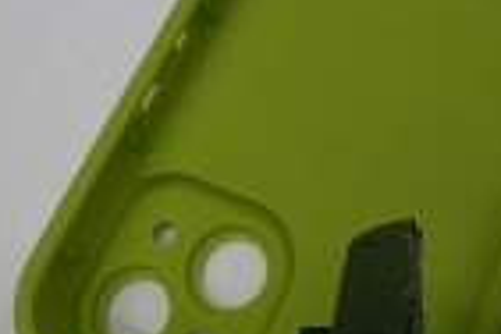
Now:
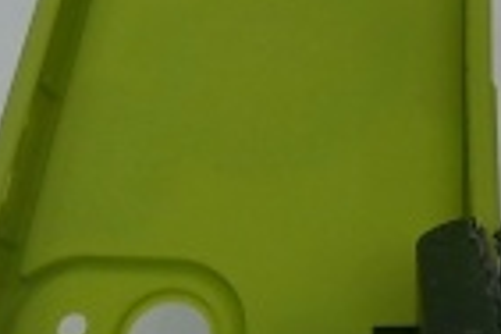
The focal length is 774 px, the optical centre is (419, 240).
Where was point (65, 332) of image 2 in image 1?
moved
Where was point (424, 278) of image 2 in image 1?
on the gripper
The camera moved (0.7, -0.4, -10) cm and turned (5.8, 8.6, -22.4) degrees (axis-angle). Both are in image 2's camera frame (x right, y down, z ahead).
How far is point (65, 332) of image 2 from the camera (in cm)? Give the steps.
Match in image 1: it moved, so can't triangulate
Estimated depth: about 9.7 cm
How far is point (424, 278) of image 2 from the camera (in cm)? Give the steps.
Match in image 1: it moves with the camera, so can't triangulate
Estimated depth: about 8.7 cm
